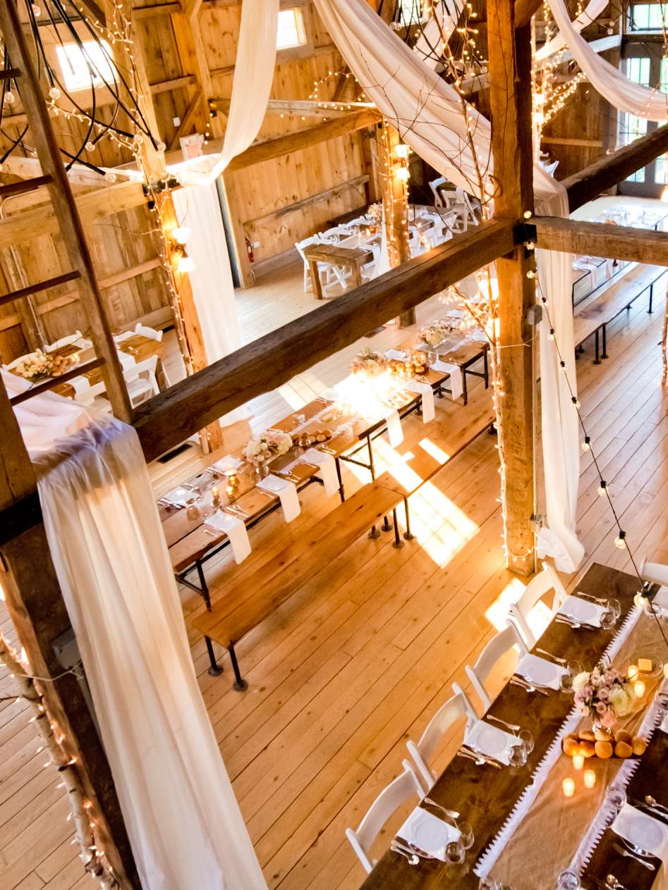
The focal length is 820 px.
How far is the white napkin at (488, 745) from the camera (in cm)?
387.9
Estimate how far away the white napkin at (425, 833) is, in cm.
351.0
